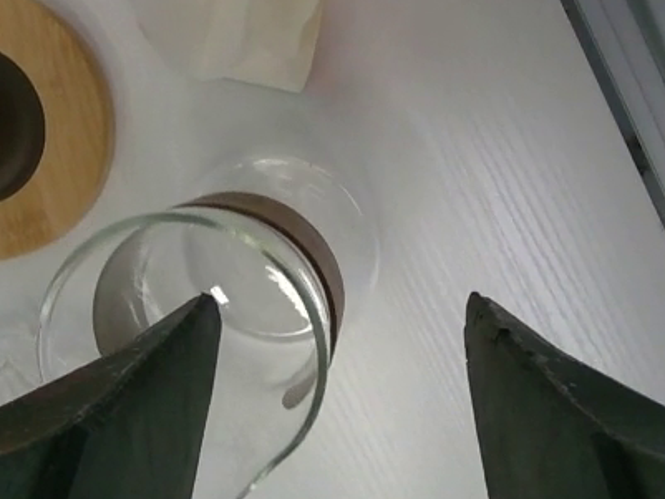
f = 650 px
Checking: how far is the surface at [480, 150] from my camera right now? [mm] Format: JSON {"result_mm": 272}
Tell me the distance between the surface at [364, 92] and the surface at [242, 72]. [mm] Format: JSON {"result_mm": 51}
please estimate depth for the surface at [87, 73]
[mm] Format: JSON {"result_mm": 272}
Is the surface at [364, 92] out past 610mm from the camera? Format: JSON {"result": false}
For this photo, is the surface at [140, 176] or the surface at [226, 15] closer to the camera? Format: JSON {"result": "surface at [226, 15]"}
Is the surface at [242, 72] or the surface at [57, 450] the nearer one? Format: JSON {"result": "surface at [57, 450]"}
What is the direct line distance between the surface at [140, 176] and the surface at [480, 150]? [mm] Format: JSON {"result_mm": 149}
